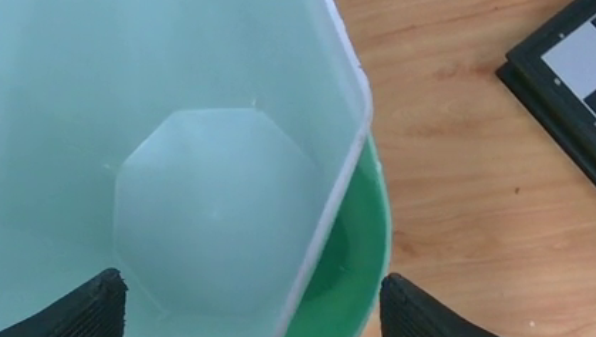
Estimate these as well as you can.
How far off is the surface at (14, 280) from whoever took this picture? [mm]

334

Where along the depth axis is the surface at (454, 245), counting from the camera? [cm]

41.9

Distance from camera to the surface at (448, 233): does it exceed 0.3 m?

Yes.

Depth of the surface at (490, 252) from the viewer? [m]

0.415

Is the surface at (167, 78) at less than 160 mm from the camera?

No.

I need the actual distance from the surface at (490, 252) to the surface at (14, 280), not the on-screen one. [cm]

29.9

